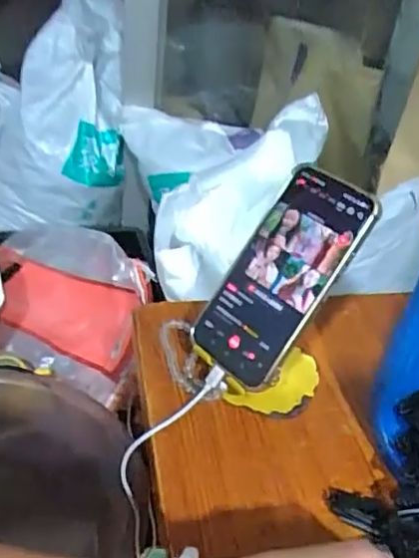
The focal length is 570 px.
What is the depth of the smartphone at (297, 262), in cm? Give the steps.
Edges: (346, 181), (220, 369)
Actual size across the view ≈ 17.2 cm
Apparent size = sqrt((346 - 220)^2 + (369 - 181)^2) = 226 px
Depth = focal length * actual size / apparent size = 570 * 17.2 / 226 = 43.4 cm
